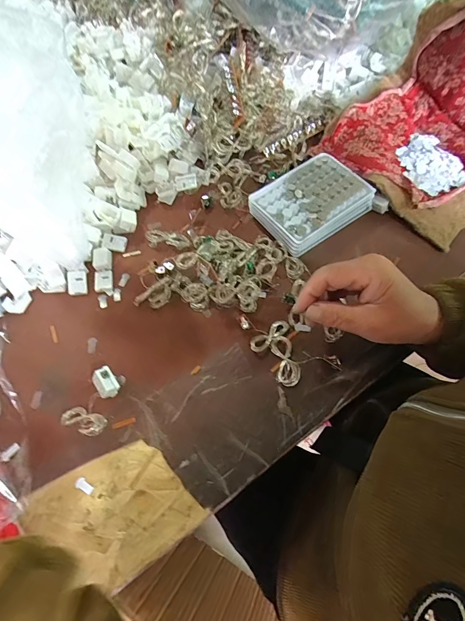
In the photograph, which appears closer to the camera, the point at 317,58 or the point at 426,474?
the point at 426,474

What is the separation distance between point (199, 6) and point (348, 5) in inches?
10.07

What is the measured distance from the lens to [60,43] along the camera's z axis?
26.3cm

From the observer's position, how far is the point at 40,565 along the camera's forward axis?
16.3cm

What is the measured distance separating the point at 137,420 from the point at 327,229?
0.978ft

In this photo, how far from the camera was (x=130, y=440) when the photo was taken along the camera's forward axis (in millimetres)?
311

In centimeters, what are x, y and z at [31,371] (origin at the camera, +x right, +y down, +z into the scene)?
(-21.0, 6.5, 34.7)

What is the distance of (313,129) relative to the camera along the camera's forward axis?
1.584 ft

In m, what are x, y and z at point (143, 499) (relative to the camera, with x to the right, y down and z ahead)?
(-0.080, 0.170, 0.287)

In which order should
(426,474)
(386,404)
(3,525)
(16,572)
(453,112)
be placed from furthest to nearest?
1. (453,112)
2. (386,404)
3. (3,525)
4. (426,474)
5. (16,572)

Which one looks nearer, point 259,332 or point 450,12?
point 259,332

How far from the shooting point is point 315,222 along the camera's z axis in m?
0.39

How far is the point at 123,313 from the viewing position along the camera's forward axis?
1.230 ft

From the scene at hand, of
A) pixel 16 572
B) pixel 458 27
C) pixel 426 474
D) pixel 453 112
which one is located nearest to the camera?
pixel 16 572

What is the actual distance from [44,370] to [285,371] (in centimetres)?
25.2

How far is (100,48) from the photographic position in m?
0.56

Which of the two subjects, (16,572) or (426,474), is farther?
(426,474)

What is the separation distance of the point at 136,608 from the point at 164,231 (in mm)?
494

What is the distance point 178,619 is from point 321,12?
819mm

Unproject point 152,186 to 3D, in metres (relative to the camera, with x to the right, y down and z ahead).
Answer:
(-0.105, -0.161, 0.448)

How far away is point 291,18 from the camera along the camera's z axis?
1.500 ft

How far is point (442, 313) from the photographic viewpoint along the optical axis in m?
0.27

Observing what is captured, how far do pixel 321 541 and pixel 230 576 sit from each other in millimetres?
244
